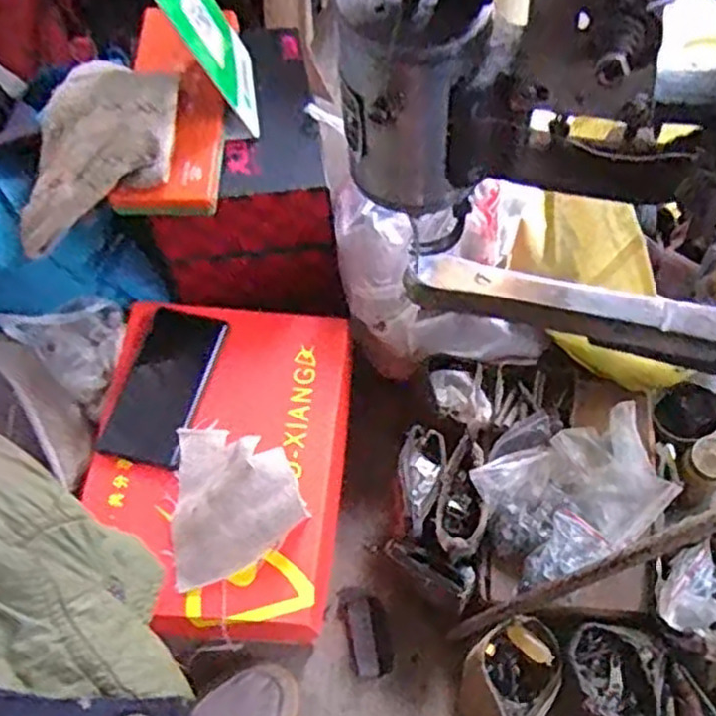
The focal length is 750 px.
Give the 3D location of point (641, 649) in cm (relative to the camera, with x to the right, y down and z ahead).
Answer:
(25.6, 26.3, 62.1)

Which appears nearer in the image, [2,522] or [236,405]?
[2,522]

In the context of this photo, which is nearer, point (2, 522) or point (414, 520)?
point (2, 522)

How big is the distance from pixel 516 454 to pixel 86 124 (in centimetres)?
44.2

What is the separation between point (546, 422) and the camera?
0.686 m

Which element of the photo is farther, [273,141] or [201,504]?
[273,141]

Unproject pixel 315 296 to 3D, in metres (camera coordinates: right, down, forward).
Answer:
(-0.039, -0.059, 0.811)

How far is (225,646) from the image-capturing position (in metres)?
0.699

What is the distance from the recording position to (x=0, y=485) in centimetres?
36.4

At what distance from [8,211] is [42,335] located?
0.106m

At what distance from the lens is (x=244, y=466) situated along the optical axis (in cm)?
61.8

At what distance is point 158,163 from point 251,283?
6.39 inches

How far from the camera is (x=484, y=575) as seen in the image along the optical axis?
670mm

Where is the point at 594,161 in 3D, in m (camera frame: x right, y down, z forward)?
(0.097, -0.078, 0.310)

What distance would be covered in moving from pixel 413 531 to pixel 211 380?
0.752 ft

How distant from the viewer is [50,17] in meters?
0.884

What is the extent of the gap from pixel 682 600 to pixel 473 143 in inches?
19.80

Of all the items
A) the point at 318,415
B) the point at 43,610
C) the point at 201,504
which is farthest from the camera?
the point at 318,415

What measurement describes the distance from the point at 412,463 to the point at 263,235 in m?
0.248

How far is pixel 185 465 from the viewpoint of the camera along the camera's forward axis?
0.669m

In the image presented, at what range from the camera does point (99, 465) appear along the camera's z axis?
672 mm

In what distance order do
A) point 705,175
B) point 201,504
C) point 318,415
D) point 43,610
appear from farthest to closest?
point 318,415, point 201,504, point 43,610, point 705,175

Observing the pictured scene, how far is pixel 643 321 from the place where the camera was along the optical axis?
15.13 inches
